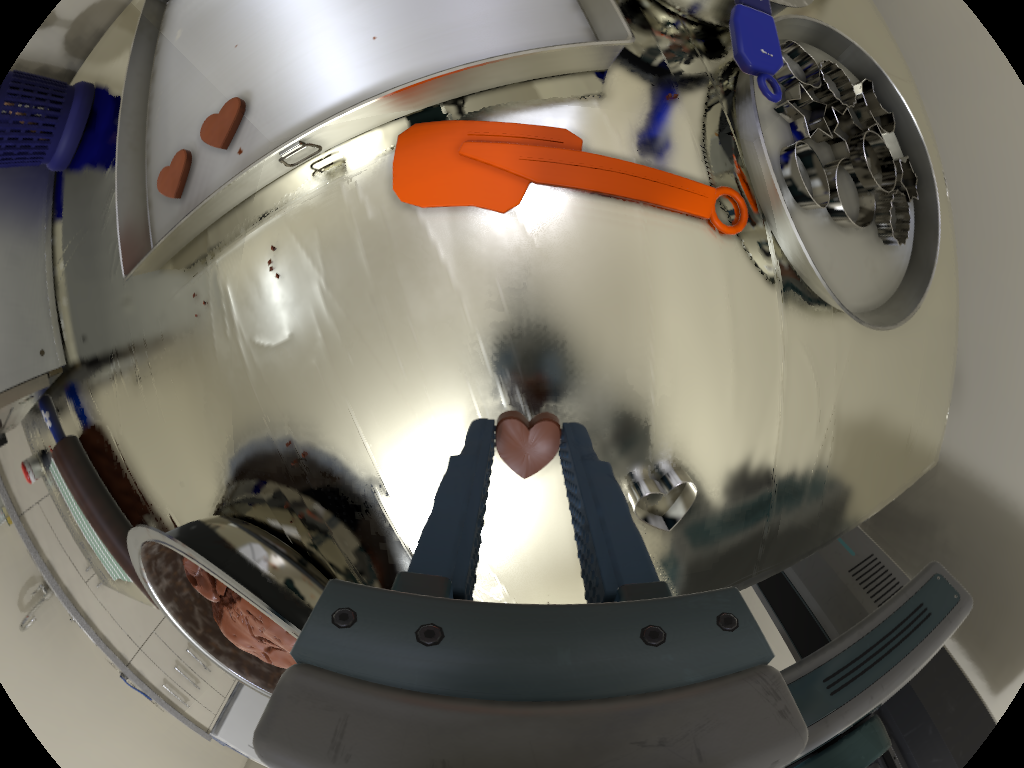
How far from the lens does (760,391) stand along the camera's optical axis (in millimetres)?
190

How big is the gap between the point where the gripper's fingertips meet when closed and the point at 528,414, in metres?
0.033

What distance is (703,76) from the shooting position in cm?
13.4

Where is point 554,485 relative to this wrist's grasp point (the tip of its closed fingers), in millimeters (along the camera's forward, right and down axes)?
(45, 19, 37)

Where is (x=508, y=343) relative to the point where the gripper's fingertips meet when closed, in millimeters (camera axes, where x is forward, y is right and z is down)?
(20, -9, -46)

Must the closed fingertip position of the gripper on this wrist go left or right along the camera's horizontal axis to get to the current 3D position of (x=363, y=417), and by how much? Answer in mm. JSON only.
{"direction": "left", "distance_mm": 97}

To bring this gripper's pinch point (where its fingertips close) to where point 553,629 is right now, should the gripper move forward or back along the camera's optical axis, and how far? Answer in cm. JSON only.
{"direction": "back", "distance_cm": 11.7}

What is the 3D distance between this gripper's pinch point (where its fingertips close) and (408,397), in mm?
75

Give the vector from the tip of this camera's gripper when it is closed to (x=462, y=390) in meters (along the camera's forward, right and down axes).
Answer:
(0.028, -0.035, -0.021)

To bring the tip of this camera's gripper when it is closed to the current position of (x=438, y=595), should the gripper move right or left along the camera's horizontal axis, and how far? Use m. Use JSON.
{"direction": "left", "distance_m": 0.022}

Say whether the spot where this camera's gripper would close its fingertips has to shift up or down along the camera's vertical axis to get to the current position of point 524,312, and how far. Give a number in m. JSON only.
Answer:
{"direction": "up", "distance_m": 0.062}

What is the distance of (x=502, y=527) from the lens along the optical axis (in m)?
0.222

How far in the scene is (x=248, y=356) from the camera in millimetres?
192

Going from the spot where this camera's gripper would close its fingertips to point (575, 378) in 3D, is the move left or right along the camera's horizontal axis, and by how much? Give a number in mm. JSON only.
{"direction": "right", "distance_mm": 27}

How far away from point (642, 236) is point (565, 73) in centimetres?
10.2

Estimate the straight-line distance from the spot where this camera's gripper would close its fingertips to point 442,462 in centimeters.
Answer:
6.9

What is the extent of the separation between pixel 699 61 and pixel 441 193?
180 mm

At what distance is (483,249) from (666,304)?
10.1 cm

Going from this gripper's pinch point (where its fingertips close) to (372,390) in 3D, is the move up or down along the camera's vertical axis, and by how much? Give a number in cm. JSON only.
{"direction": "up", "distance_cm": 2.1}

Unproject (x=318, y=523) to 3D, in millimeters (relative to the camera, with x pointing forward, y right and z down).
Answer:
(229, -147, 106)
